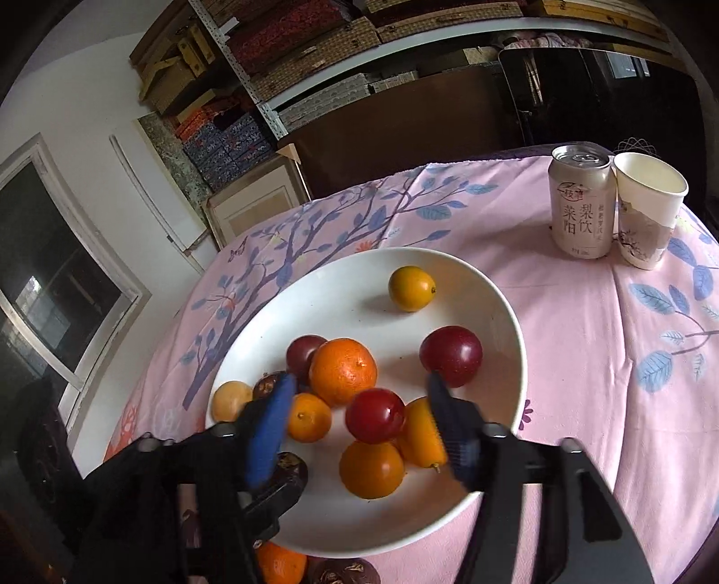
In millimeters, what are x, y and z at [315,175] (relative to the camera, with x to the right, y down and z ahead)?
(-194, -551, 1063)

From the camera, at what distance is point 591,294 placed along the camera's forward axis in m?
0.163

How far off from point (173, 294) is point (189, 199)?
0.536m

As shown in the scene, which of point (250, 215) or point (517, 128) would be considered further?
point (250, 215)

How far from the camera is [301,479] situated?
0.150m

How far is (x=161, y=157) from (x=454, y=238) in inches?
61.45

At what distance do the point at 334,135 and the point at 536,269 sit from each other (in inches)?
39.44

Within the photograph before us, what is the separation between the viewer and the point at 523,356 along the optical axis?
0.134 metres

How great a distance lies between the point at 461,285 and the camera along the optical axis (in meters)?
0.203

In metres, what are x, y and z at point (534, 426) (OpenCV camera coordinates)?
(0.105, 0.073, 0.133)

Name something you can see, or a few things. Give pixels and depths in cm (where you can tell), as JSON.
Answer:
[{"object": "plate", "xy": [508, 315], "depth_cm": 15.7}, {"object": "drink can", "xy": [582, 211], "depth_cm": 15.7}, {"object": "small red fruit", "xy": [375, 416], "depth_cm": 12.0}, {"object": "paper cup", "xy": [647, 211]}]

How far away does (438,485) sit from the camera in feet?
0.405

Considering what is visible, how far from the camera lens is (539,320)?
6.93 inches

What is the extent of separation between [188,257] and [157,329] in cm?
41.8

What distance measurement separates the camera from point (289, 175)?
103.6 cm

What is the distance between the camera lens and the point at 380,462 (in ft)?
0.412

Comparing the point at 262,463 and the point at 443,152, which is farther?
the point at 443,152

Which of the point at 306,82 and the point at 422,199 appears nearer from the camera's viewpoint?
the point at 422,199
